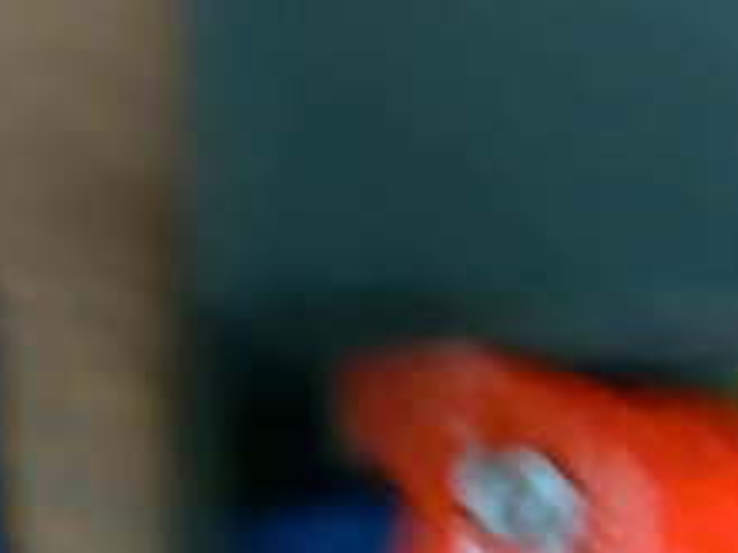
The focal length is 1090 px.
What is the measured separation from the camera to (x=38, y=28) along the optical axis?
0.26 m

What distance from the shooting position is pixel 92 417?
240mm

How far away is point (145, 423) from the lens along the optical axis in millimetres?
242

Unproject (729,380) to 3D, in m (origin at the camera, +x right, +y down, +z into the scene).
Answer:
(0.068, 0.020, 0.209)

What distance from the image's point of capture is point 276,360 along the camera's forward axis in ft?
0.60

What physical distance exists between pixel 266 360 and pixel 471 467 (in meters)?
0.04

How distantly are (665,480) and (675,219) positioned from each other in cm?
4.8

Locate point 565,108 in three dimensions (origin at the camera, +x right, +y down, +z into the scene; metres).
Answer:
(0.038, -0.033, 0.219)

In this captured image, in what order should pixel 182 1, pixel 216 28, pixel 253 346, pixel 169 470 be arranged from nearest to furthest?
1. pixel 253 346
2. pixel 216 28
3. pixel 169 470
4. pixel 182 1

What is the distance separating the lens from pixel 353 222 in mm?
187

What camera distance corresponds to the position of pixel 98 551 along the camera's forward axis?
23.2 cm

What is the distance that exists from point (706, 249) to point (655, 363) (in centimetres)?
2.2

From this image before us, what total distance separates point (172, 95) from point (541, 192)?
106mm

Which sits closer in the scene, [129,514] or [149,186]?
[129,514]

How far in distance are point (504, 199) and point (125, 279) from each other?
0.10 metres

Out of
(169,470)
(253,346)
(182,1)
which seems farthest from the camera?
(182,1)

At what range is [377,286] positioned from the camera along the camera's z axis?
0.18 metres

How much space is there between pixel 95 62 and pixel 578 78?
11.5 cm

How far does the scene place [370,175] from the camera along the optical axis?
19.6 centimetres

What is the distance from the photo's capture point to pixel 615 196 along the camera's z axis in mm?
204

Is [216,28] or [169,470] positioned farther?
[169,470]

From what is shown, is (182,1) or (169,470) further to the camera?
(182,1)

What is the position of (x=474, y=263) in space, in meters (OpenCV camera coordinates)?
(0.018, -0.002, 0.186)
